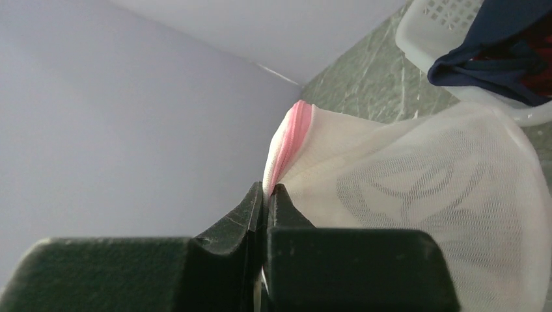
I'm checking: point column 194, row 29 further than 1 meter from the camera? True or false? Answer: false
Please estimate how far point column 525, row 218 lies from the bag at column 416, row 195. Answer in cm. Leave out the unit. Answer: 5.9
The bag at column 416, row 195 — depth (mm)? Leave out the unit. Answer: 167
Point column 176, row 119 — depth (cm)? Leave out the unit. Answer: 81.7
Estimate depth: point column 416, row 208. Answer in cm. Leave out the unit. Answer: 16.5
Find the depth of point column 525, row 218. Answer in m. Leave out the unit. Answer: 0.157
